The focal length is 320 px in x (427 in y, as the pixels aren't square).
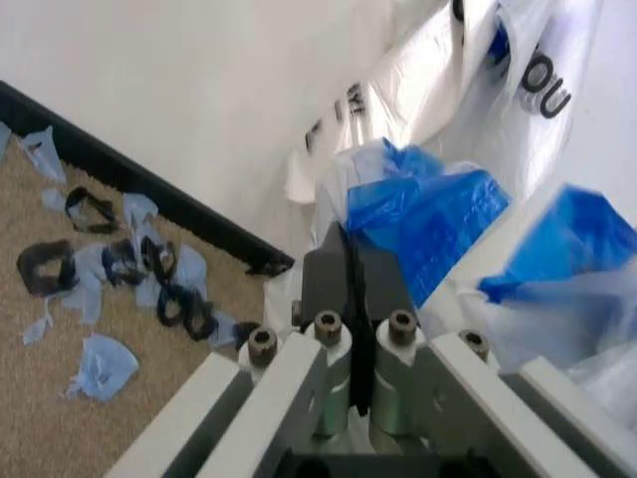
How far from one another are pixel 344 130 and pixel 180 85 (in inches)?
8.46

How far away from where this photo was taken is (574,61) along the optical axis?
356 millimetres

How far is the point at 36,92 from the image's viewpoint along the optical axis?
407 millimetres

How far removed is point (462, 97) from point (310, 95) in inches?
7.51

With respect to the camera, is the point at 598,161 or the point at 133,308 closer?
the point at 133,308

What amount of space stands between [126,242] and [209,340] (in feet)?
0.511

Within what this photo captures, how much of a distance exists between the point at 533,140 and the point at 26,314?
59.4 cm

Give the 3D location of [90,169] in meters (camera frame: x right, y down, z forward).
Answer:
(-0.326, -0.076, 0.460)

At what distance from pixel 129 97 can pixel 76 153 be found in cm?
10.9

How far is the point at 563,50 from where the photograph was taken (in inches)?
13.89

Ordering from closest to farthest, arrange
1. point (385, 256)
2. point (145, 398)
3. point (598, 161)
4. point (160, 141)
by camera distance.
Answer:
point (385, 256), point (145, 398), point (160, 141), point (598, 161)

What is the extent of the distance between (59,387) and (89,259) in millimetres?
125

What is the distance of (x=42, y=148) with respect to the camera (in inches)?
16.71

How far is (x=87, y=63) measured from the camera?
1.282 ft

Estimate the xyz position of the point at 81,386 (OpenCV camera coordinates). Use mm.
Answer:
(-260, 120, 353)

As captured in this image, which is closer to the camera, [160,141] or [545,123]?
[545,123]

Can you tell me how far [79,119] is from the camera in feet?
1.410

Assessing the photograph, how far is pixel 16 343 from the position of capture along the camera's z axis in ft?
1.111

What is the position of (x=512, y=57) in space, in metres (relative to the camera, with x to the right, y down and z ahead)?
(0.178, -0.126, 0.295)

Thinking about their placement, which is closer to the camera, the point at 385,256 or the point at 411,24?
the point at 385,256

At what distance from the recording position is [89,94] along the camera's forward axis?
412mm

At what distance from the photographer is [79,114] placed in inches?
16.78

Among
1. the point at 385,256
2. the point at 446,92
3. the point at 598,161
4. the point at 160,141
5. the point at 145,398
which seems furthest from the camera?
the point at 598,161
